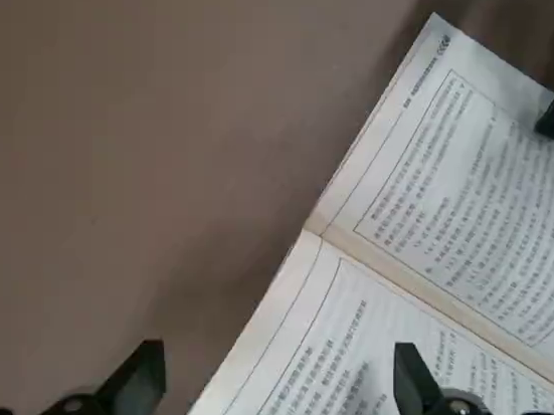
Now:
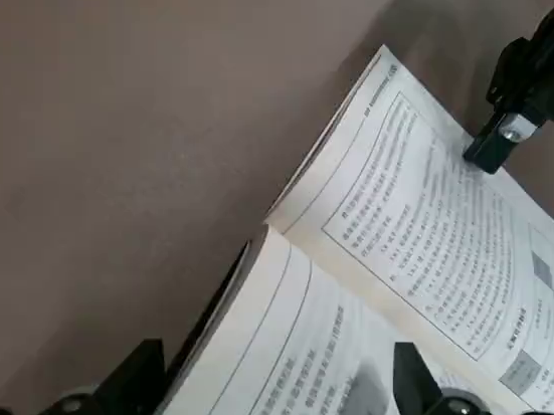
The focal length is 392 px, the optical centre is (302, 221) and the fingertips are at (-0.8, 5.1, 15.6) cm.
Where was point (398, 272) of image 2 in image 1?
[434, 265]
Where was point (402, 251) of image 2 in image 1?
[439, 245]
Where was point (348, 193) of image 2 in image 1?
[378, 194]
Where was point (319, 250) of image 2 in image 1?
[352, 249]
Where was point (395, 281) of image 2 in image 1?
[431, 273]
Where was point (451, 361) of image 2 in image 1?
[500, 345]
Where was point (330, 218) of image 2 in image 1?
[360, 220]
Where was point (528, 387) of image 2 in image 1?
out of view
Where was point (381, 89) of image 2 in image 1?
[427, 73]
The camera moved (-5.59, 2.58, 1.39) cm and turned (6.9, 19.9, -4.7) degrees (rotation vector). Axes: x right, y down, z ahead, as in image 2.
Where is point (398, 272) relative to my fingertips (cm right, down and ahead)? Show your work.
Same point in image 1: (434, 265)
Lens distortion: small
Corrected for the turn = (434, 265) rotated by (-6.9, -19.9, 4.7) degrees = (289, 315)
Disparity in x = 289 - 398 = -109 px
Pixels from centre = 289 - 302 = -13 px
Depth = (focal length · move right - pixels from centre · move ahead) / disparity = (392 · (-5.59) - (-13) · 1.39) / (-109) = (-2191.28 - (-18.07)) / (-109) = -2173.21 / (-109) = 19.9 cm
Right of the camera = (x - centre x) · depth / focal length = (398 - 302) · 19.9 / 392 = 4.9 cm
Down from the camera = (y - centre y) · depth / focal length = (272 - 221) · 19.9 / 392 = 2.6 cm
Offset = (right, down, depth) - fingertips = (4.9, 2.6, 19.9) - (-0.8, 5.1, 15.6) = (5.7, -2.5, 4.3) cm
Between the fingers? no
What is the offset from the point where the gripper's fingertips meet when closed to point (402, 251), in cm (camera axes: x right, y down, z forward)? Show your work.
Same point in image 1: (439, 245)
Lens distortion: small
Corrected for the turn = (439, 245) rotated by (-6.9, -19.9, 4.7) degrees = (294, 296)
Disparity in x = 294 - 402 = -108 px
Pixels from centre = 294 - 302 = -8 px
Depth = (focal length · move right - pixels from centre · move ahead) / disparity = (392 · (-5.59) - (-8) · 1.39) / (-108) = (-2191.28 - (-11.12)) / (-108) = -2180.16 / (-108) = 20.2 cm
Right of the camera = (x - centre x) · depth / focal length = (402 - 302) · 20.2 / 392 = 5.2 cm
Down from the camera = (y - centre y) · depth / focal length = (251 - 221) · 20.2 / 392 = 1.5 cm
Offset = (right, down, depth) - fingertips = (5.2, 1.5, 20.2) - (-0.8, 5.1, 15.6) = (6.0, -3.6, 4.6) cm
Between the fingers? no
